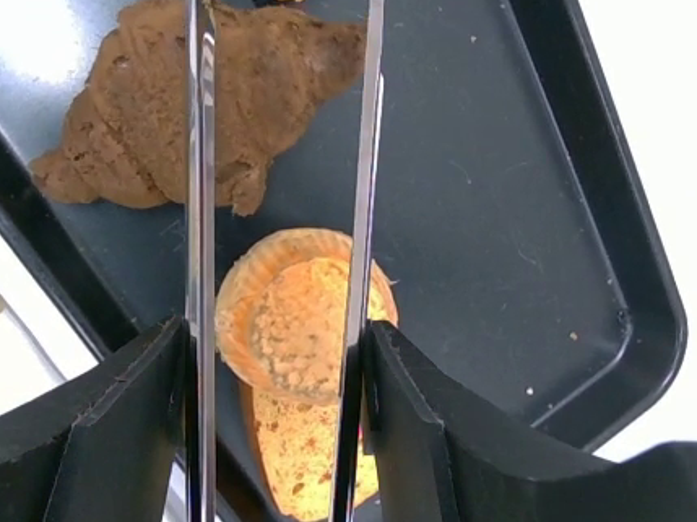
camera to the spot at <613, 82> distance pls
0.313 meters

please estimate depth for the spot at <629, 506>
0.038 meters

How far does the spot at <25, 223> lie from the point of view of this shot?
0.216 meters

How much extra depth does the spot at <662, 221> have over the spot at <140, 423>?
0.240 meters

